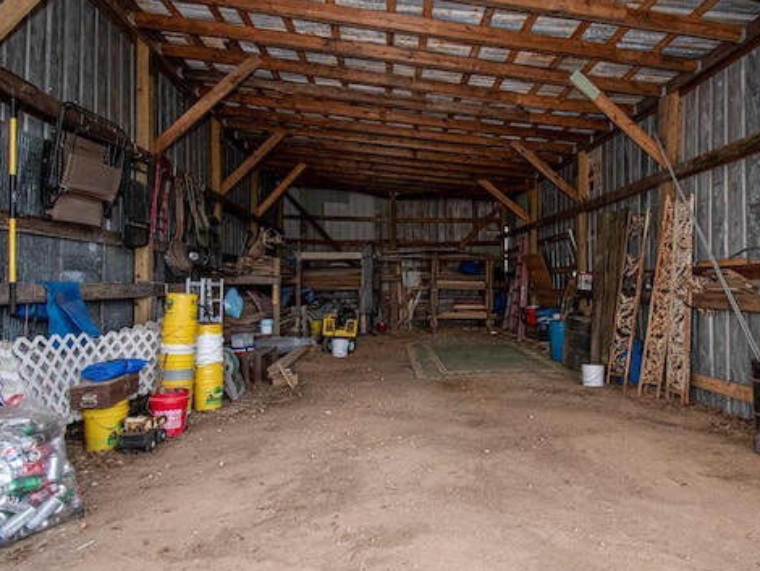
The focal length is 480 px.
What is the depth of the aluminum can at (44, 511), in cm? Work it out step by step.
Edge pixels: (59, 497), (29, 531)
Actual span ≈ 23.3 cm
Span in the image = √((59 - 29)² + (531 - 497)²) = 45 px
Depth = focal length × actual span / span in the image = 480 × 23.3 / 45 = 248.5 cm
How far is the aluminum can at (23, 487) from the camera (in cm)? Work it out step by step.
Edge pixels: (10, 488), (42, 482)
Actual span ≈ 16.8 cm
Span in the image = √((42 - 10)² + (488 - 482)²) = 33 px
Depth = focal length × actual span / span in the image = 480 × 16.8 / 33 = 244.4 cm
